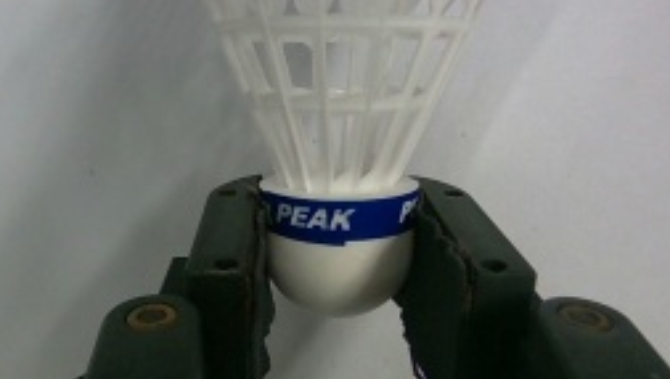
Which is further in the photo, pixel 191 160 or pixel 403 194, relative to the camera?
pixel 191 160

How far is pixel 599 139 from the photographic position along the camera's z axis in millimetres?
145

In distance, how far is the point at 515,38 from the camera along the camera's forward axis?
0.14 metres

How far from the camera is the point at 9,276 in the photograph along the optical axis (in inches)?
4.87

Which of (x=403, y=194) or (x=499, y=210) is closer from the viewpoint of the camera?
(x=403, y=194)

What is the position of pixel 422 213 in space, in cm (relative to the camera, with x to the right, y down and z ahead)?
(1.2, 0.3, 8.4)

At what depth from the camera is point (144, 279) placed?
128 mm

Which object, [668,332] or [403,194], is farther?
[668,332]

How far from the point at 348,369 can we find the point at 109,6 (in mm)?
101

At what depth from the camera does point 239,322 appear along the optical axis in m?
0.07

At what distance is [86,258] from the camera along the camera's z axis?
0.13 meters

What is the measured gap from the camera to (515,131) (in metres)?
0.14

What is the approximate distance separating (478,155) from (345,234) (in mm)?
73

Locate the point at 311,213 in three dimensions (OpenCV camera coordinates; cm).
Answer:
(-0.3, 0.3, 7.6)

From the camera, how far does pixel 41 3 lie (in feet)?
0.42

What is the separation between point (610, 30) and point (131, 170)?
11.9 cm

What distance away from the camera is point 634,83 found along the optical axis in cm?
14.7

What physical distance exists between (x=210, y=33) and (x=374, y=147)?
0.07 metres

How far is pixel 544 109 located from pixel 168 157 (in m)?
0.09

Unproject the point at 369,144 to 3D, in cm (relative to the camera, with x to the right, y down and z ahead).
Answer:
(0.4, -0.6, 7.2)

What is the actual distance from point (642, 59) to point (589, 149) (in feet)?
0.09
